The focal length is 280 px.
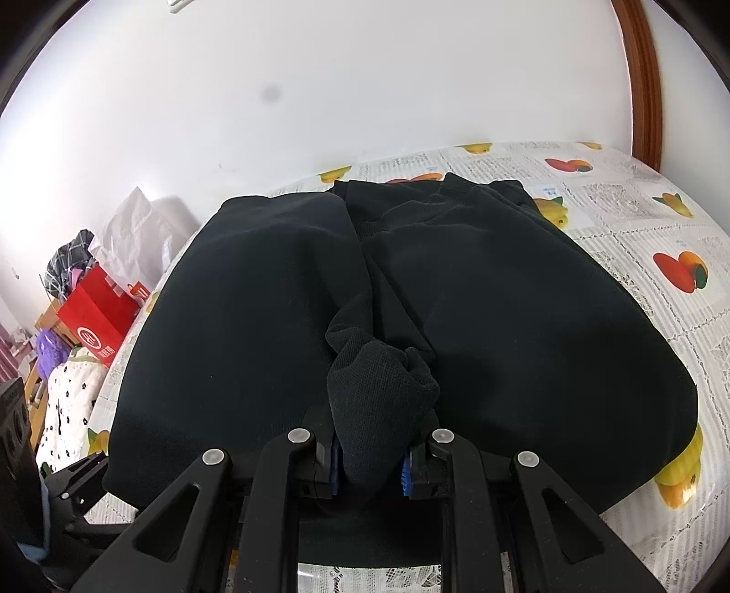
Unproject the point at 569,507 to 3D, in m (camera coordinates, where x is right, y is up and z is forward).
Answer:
(0.051, -0.051, 0.045)

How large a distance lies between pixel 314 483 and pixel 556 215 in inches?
11.50

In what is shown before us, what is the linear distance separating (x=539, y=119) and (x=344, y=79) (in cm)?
35.2

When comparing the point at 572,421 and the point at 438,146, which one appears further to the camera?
the point at 438,146

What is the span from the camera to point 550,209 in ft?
0.767

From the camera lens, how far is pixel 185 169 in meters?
0.407

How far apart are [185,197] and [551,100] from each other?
729 mm

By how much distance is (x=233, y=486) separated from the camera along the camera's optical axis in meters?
0.066

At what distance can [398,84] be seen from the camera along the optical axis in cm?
34.5

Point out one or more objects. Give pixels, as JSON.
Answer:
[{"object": "black garment", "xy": [503, 320]}, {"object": "red bag", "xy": [98, 320]}]

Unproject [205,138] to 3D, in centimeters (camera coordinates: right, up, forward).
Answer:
(-30.6, 31.3, 37.9)

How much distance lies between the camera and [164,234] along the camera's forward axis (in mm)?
451

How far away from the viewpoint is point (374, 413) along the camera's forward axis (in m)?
0.089

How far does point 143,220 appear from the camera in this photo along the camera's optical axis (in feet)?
1.326

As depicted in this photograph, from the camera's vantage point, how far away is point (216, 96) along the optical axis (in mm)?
333

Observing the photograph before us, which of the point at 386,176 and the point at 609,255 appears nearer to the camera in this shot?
the point at 609,255

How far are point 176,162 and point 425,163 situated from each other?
0.469m

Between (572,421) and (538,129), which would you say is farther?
(538,129)
